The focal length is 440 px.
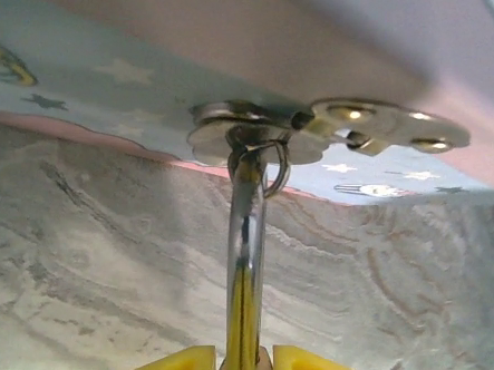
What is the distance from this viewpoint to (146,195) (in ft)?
0.34

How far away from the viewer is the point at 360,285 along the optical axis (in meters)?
0.16

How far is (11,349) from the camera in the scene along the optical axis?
0.08 meters

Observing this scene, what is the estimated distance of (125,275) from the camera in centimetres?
9.8

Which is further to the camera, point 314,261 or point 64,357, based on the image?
point 314,261

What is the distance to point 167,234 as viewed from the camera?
10.6 centimetres

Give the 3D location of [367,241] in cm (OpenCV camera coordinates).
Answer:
(4.4, 2.1, 16.3)

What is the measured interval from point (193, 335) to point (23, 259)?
0.155ft

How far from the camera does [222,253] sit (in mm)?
117

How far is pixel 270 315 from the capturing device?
129 millimetres

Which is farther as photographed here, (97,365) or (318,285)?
(318,285)

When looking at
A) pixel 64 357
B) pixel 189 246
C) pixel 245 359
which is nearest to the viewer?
pixel 245 359

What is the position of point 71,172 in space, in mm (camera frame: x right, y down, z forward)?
(-37, -3, 90)

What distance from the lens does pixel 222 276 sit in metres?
0.12

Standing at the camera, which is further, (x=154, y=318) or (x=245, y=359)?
(x=154, y=318)

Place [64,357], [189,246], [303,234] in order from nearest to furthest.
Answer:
1. [64,357]
2. [189,246]
3. [303,234]

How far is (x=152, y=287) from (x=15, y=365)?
0.03 metres

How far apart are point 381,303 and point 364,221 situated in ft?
0.11

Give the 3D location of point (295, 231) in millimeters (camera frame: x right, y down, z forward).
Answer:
(15, 14, 137)

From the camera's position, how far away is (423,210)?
0.626ft

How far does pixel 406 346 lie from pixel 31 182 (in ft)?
0.53

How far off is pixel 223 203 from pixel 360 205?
2.39 inches

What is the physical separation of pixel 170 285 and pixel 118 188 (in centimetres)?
2.8
